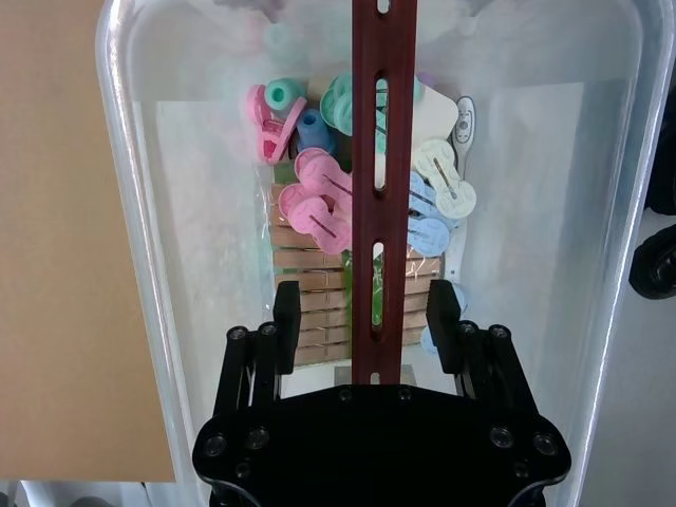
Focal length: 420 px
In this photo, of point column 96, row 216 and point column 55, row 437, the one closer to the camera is point column 96, row 216.
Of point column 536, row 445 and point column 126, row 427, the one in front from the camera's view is point column 536, row 445.
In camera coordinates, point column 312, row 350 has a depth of 307 mm.
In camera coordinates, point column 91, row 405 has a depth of 435 mm.
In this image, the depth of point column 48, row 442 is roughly 452 mm.
